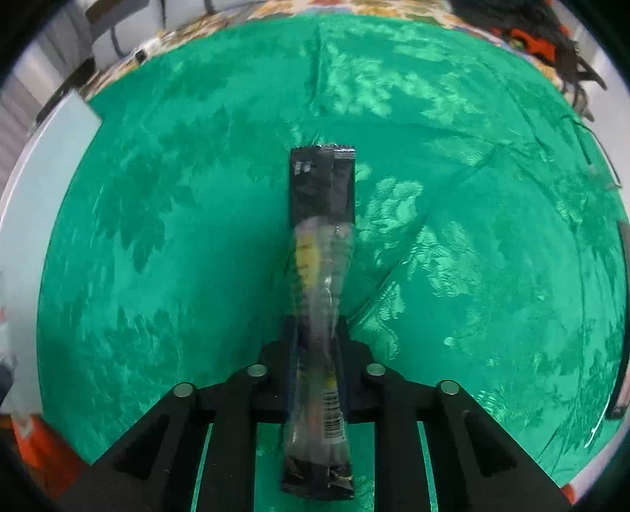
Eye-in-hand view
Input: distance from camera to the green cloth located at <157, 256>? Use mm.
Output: 146 mm
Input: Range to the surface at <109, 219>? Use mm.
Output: 166 mm
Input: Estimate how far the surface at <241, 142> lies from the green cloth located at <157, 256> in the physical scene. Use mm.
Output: 106 mm
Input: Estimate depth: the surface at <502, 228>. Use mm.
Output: 125 mm
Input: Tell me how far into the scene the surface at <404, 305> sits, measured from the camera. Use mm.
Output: 120 mm
